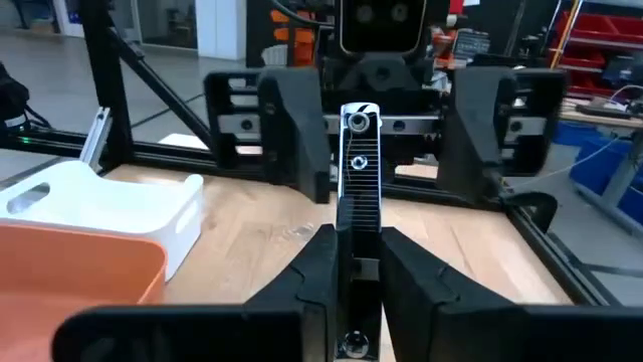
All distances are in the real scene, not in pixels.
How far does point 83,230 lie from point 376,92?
1.033 feet

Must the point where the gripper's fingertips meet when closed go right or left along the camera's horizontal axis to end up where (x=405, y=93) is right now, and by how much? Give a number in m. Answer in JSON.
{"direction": "right", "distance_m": 0.037}

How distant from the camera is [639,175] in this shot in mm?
2465

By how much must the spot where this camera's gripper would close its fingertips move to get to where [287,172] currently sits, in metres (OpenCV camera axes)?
(-0.029, -0.024, 0.063)

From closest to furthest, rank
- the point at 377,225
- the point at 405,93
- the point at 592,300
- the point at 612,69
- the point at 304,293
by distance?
the point at 304,293 → the point at 377,225 → the point at 405,93 → the point at 592,300 → the point at 612,69

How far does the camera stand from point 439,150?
7.06 inches

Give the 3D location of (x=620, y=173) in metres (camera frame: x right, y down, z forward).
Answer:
(2.268, -0.067, 2.445)

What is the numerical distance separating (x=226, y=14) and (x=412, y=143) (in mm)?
4794

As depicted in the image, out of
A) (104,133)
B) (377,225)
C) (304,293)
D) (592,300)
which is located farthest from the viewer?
(104,133)

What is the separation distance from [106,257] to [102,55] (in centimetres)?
36.8

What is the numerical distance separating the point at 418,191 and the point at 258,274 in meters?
0.338

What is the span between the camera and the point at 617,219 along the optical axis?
240.1cm

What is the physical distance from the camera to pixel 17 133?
2.041 feet

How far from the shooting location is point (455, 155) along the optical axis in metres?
0.151

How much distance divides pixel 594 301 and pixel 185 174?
64.3cm

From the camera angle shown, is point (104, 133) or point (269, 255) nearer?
point (269, 255)

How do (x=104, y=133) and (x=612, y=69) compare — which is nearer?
(x=104, y=133)

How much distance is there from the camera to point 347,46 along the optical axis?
189mm

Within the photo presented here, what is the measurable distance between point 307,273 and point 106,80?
62.2cm

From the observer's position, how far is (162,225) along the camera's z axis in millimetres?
337

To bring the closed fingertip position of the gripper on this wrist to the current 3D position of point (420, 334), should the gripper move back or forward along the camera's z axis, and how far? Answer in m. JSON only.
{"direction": "back", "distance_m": 0.043}

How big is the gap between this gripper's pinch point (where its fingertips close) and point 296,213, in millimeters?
418

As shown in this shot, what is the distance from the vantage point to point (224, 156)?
18.5 cm

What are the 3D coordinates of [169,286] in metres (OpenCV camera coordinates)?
(-0.175, 0.118, 0.366)

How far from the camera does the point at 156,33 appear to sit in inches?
182.98

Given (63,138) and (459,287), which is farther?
(63,138)

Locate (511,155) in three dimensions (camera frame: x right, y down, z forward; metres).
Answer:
(0.109, -0.015, 0.185)
